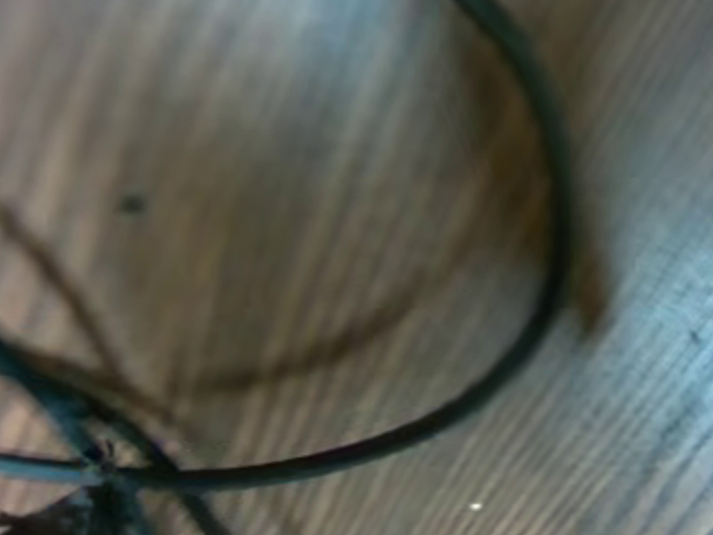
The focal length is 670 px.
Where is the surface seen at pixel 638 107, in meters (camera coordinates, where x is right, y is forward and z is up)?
(0.045, 0.101, 0.025)

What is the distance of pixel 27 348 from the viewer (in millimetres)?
136

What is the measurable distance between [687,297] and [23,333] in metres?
0.125

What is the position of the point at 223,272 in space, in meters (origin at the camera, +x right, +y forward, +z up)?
(-0.023, 0.123, -0.001)

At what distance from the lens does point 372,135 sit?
0.110 meters

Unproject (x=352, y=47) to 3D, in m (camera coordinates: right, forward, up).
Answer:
(0.000, 0.105, 0.034)

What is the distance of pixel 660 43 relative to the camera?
0.097m

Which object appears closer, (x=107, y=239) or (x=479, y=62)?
(x=479, y=62)

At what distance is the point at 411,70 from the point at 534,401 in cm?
6.5

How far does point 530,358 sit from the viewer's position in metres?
0.121

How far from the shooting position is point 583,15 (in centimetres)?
9.7

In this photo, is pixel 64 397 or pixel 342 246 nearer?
pixel 342 246

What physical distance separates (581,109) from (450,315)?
0.139ft

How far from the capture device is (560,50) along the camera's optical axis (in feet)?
0.327

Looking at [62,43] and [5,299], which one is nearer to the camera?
[62,43]

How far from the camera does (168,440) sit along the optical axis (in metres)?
0.141

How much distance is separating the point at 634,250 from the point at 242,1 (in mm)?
76

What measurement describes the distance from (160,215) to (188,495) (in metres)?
0.063

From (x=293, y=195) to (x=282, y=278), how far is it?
0.016m

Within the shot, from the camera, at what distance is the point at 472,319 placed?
12.0cm

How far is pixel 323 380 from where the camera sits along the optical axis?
130 mm
